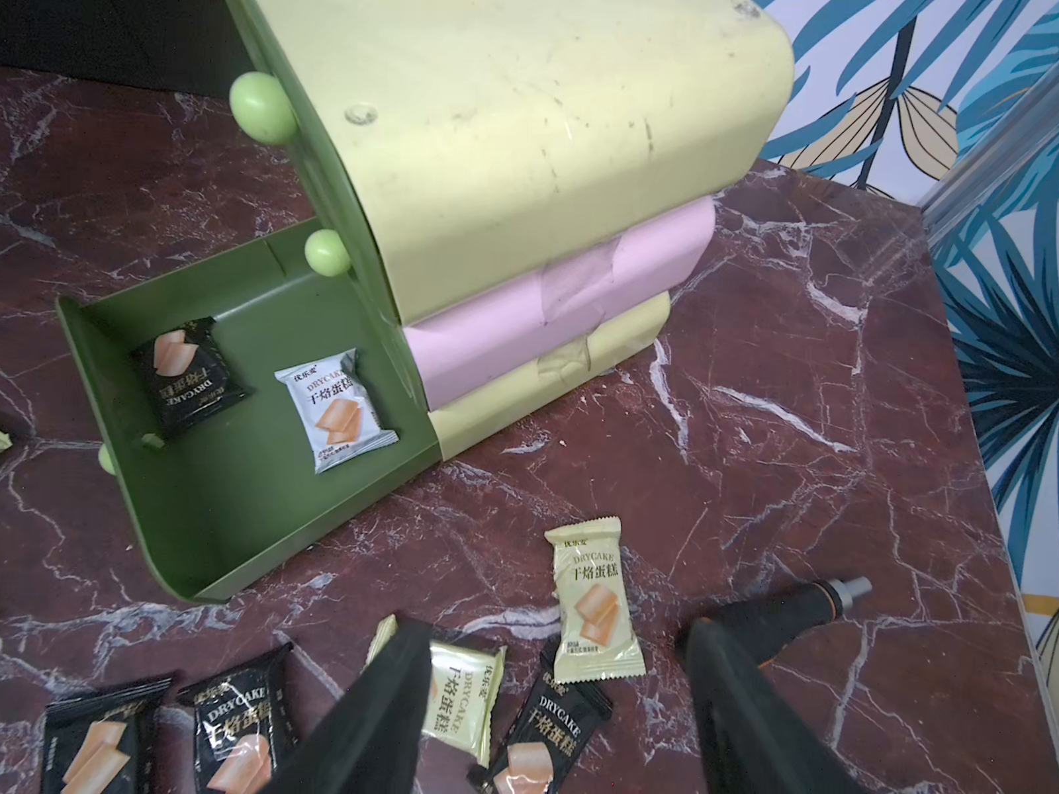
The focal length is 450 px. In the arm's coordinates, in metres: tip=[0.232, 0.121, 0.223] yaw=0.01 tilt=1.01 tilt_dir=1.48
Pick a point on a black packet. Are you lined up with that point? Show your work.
Black packet: pixel (187, 384)
Spot straight below the gripper: (506, 664)
Error right in the picture: about -0.228 m
Error up in the picture: about 0.151 m
Picture right, in the arm's axes = (cos(yaw), sin(yaw)) = (cos(0.01), sin(0.01)) = (1.000, 0.010)
Picture up, in the arm's axes = (-sin(yaw), cos(yaw)) = (-0.010, 1.000)
Move = error right * picture right + error up * picture up = -0.228 * (1.000, 0.010) + 0.151 * (-0.010, 1.000) = (-0.230, 0.149) m
New position = tip + move = (0.232, 0.121) + (-0.230, 0.149) = (0.002, 0.270) m
Length of the move = sqrt((-0.230)^2 + 0.149^2) = 0.274 m
Lined up (within 0.02 m)? 0.274 >= 0.02, so no
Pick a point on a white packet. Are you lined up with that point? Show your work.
White packet: pixel (337, 409)
Spot straight below the gripper: (506, 664)
Error right in the picture: about -0.128 m
Error up in the picture: about 0.140 m
Picture right, in the arm's axes = (cos(yaw), sin(yaw)) = (cos(0.01), sin(0.01)) = (1.000, 0.010)
Picture up, in the arm's axes = (-sin(yaw), cos(yaw)) = (-0.010, 1.000)
Move = error right * picture right + error up * picture up = -0.128 * (1.000, 0.010) + 0.140 * (-0.010, 1.000) = (-0.129, 0.139) m
New position = tip + move = (0.232, 0.121) + (-0.129, 0.139) = (0.103, 0.260) m
Length of the move = sqrt((-0.129)^2 + 0.139^2) = 0.190 m
Lined up (within 0.02 m)? 0.190 >= 0.02, so no
